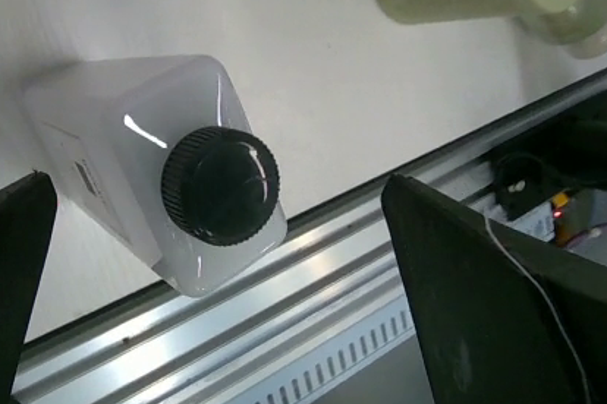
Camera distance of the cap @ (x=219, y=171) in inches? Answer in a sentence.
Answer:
It's about 6.5 inches away.
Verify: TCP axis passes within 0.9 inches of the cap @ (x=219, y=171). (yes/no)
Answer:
yes
